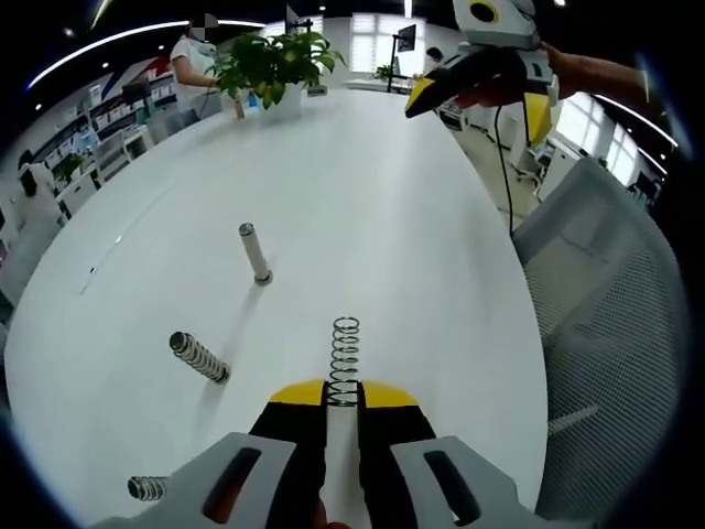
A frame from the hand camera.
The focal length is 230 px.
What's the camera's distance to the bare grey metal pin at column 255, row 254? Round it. 7 inches
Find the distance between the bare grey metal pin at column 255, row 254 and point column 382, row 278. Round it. 4 inches
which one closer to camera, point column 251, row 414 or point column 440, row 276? point column 251, row 414
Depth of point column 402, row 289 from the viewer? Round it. 8 inches
